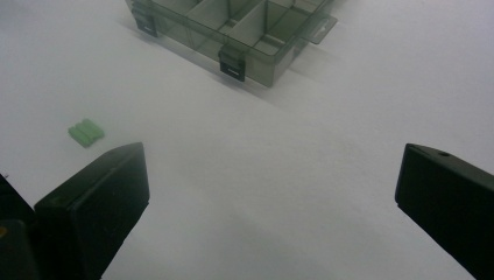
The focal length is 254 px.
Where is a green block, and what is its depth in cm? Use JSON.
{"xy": [87, 130], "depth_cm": 22.4}
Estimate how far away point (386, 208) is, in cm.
18.7
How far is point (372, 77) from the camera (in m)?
0.247
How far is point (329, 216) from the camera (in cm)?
18.5
